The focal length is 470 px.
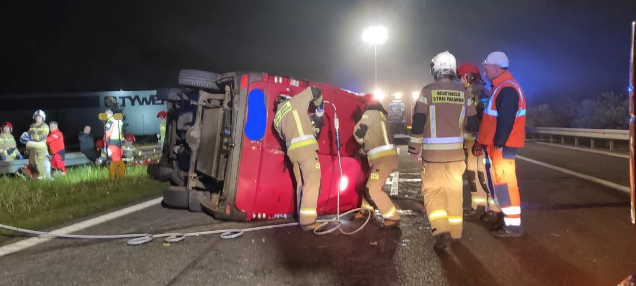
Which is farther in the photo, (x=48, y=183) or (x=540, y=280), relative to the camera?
(x=48, y=183)

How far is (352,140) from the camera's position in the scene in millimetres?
5924

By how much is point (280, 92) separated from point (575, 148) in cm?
1498

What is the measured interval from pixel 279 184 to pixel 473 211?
2385 millimetres

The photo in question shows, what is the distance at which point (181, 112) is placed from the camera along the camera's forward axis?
22.4ft

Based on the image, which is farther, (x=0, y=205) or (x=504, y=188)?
(x=0, y=205)

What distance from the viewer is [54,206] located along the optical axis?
640cm

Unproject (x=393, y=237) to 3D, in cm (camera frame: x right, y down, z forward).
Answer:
(75, 93, 461)

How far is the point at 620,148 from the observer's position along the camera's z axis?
15.3m

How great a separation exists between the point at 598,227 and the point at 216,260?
377 centimetres

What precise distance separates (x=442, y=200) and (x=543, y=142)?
790 inches

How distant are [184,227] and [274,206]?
1011 mm

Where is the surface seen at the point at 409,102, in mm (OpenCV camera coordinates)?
(3931, -1756, 20151)

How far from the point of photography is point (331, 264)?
150 inches

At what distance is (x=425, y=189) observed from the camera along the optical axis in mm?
4474

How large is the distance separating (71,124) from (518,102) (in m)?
35.4

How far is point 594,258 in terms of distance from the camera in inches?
148

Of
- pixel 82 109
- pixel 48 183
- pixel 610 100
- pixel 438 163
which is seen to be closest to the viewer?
pixel 438 163

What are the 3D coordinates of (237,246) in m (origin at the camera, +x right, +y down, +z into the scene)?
(-0.75, 0.96, 4.35)

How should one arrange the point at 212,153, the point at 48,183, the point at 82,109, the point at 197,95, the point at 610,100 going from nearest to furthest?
the point at 212,153 < the point at 197,95 < the point at 48,183 < the point at 610,100 < the point at 82,109

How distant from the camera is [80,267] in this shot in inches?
148

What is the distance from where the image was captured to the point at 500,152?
456 cm

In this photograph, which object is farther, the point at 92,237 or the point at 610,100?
the point at 610,100
